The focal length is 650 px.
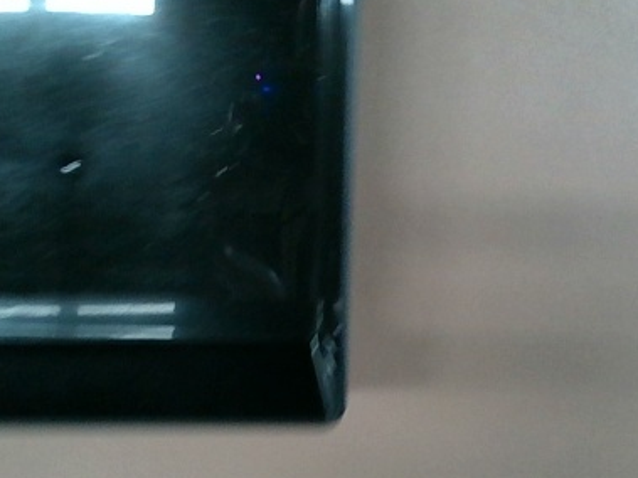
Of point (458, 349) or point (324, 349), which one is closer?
point (324, 349)

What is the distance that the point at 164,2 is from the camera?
14.79 inches

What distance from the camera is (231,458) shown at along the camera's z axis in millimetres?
442

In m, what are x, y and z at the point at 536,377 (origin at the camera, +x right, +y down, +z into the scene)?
(0.147, 0.094, 0.439)

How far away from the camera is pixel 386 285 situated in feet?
1.378

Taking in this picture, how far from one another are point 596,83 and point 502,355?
0.180m

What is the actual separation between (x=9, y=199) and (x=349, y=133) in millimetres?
222

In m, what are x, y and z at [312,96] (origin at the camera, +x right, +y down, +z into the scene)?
(-0.004, -0.083, 0.391)

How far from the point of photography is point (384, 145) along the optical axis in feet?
1.312

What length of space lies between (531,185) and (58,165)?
290 millimetres

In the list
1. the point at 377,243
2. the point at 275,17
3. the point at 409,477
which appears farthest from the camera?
the point at 409,477

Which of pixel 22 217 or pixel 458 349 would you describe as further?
pixel 458 349

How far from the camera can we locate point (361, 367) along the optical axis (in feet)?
1.418

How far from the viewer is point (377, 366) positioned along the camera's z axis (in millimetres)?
432

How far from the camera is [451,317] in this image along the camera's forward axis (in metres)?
0.427

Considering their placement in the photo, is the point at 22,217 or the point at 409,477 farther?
the point at 409,477

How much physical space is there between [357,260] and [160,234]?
0.409 ft

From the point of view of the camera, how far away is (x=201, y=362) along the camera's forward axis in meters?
0.402

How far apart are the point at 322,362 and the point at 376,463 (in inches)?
4.24

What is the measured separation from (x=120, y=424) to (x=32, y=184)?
0.160 metres

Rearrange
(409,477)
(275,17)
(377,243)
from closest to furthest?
1. (275,17)
2. (377,243)
3. (409,477)

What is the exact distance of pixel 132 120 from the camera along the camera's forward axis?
38.9cm

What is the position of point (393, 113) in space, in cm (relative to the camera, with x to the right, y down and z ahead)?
(4.4, -7.4, 39.6)
